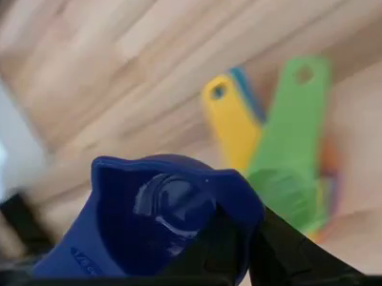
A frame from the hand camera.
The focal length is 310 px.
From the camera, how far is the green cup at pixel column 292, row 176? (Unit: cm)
21.1 centimeters.
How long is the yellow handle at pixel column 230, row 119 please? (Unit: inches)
2.5 inches.
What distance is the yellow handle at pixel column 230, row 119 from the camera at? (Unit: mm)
226 millimeters.
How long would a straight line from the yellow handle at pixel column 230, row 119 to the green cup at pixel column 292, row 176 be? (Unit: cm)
6.0 centimeters.
